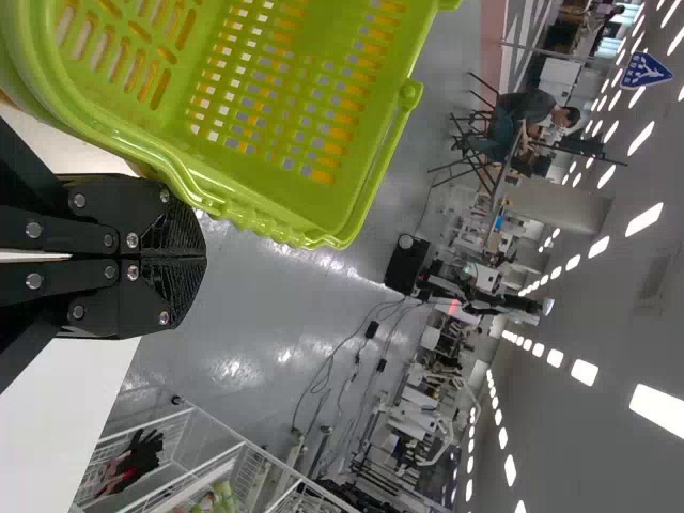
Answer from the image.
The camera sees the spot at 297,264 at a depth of 2.46 m.
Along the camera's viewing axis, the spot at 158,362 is 1.65 m out.
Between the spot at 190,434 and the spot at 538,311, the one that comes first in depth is the spot at 190,434.
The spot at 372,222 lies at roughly 3.45 m from the camera.
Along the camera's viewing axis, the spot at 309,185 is 0.33 m out.
